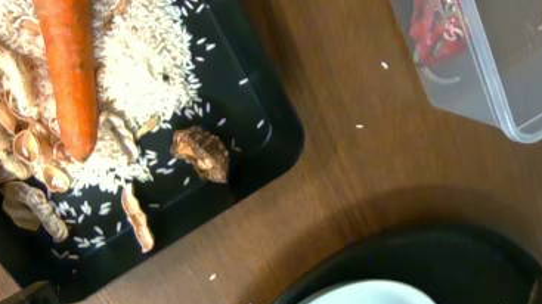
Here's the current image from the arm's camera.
The maximum extent of the brown chunk at (200,148) is roughly 4.3 cm.
The real width of the brown chunk at (200,148) is roughly 2.4 cm.
The scene depth at the brown chunk at (200,148) is 30.7 cm.
